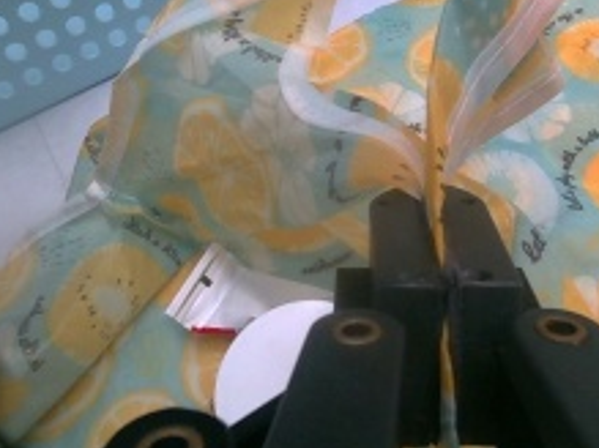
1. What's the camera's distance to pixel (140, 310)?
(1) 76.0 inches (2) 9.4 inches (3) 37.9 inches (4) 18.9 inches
2
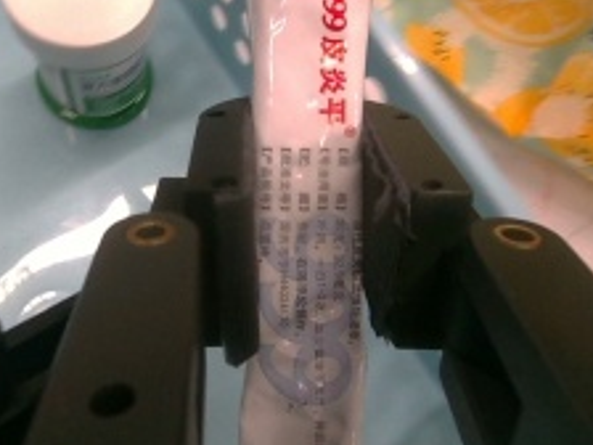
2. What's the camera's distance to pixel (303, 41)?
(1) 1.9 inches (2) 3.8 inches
2
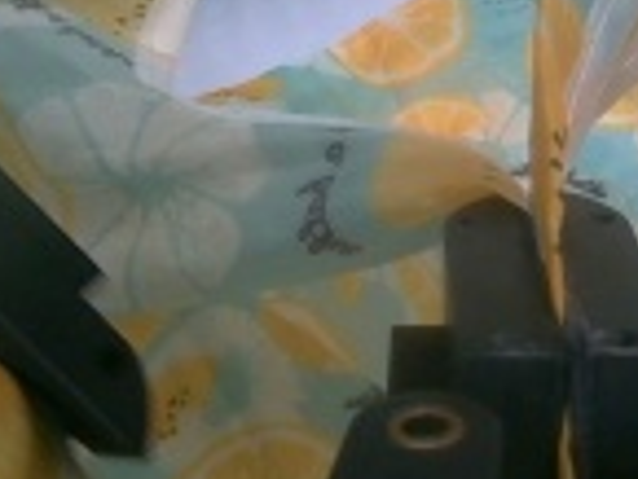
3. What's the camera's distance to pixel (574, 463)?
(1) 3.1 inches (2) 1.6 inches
1
